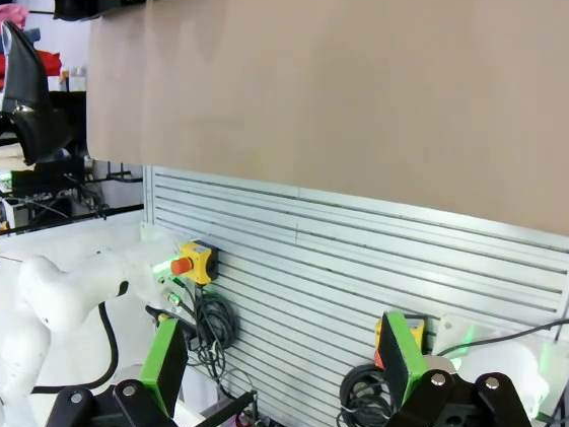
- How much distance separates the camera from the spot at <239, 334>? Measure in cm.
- Approximately 84.4 centimeters
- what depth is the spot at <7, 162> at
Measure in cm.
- Approximately 144.6 centimeters
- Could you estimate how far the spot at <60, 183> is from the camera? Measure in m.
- Approximately 2.625 meters
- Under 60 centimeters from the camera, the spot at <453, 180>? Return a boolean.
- True
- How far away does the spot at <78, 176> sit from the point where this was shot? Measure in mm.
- Approximately 2782 millimeters
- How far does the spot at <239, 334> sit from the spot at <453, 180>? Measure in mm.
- Approximately 641 millimeters
